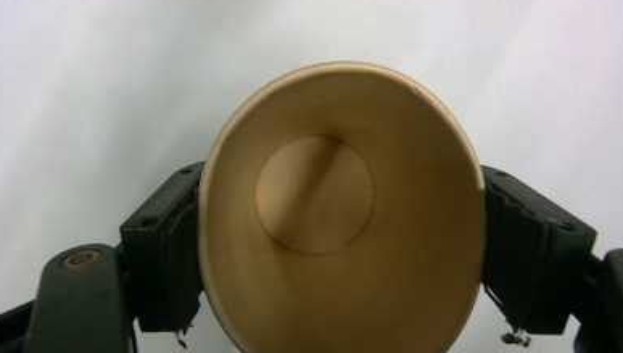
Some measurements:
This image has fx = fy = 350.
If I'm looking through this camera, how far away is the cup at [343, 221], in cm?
~15 cm

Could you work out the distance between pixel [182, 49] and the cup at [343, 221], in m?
~0.11 m

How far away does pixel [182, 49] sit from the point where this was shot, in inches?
~6 in

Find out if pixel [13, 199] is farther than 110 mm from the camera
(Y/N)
Y

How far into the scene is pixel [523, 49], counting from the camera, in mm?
~179 mm

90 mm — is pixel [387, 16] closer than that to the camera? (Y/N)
N

